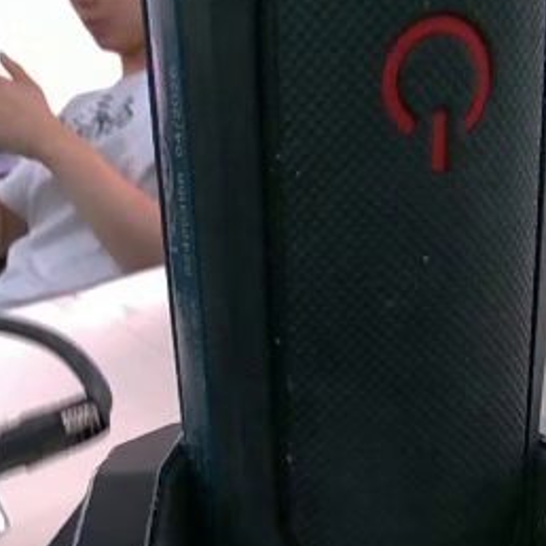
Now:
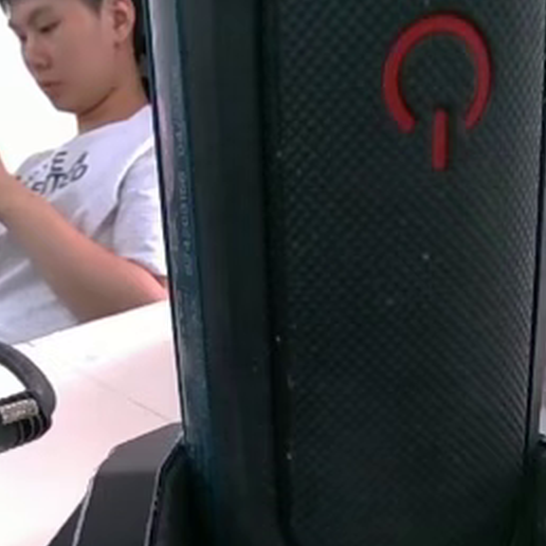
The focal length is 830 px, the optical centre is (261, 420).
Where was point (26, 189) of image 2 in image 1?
[71, 133]
